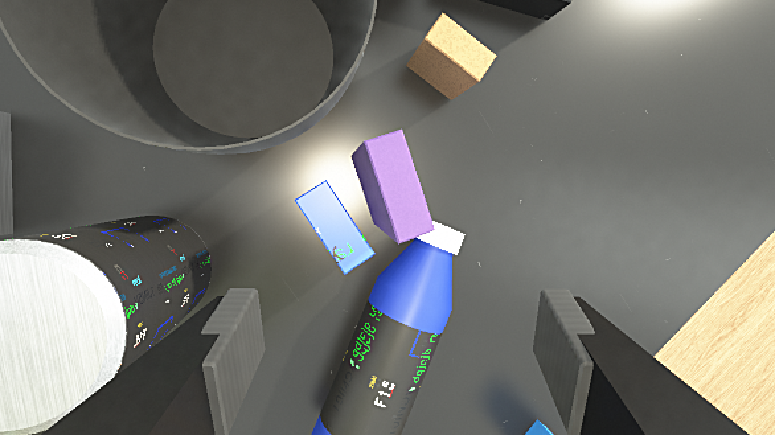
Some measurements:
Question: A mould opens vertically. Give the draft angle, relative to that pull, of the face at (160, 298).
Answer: 0 degrees.

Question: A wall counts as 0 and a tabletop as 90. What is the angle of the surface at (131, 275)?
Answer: 0 degrees.

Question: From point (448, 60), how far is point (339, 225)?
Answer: 0.111 meters.

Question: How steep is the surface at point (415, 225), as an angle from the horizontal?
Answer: 0 degrees.

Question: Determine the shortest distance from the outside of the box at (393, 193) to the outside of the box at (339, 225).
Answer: 0.010 meters.

